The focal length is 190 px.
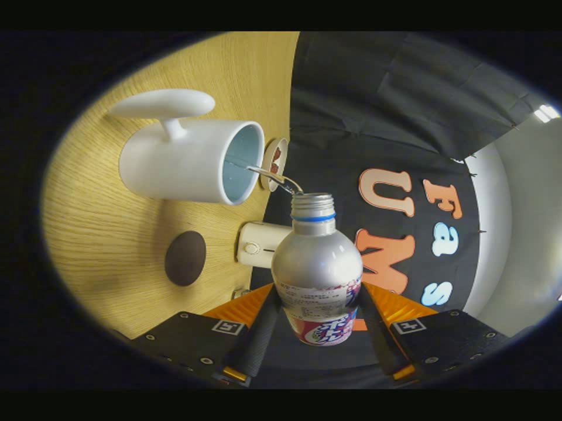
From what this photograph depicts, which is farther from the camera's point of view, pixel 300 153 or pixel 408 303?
pixel 300 153

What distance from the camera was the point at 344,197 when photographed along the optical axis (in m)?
0.646

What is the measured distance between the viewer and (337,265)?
102 millimetres

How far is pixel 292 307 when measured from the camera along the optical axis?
0.115 meters

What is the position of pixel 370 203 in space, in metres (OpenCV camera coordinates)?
(0.316, -0.030, 0.627)

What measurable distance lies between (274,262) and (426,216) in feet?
2.392

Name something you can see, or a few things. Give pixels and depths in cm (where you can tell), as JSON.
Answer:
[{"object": "silver bottle", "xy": [316, 263], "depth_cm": 10.3}, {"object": "dark round coaster", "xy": [185, 258], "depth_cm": 22.2}, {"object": "white cup", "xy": [192, 160], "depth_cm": 9.1}, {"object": "wooden table", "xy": [104, 234]}]

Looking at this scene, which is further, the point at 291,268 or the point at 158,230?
the point at 158,230

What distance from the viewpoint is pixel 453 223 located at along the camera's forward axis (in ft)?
1.840

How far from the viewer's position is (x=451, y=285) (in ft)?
1.647

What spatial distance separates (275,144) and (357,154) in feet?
1.316

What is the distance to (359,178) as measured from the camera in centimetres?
65.5

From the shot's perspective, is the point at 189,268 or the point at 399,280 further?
the point at 399,280

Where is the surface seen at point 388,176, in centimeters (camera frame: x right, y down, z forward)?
(40.4, -15.4, 64.1)

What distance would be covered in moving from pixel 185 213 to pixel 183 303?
0.144 m

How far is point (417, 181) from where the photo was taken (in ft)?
2.034

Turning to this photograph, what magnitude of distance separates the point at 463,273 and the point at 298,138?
99.2 cm

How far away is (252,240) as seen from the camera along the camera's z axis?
0.418m
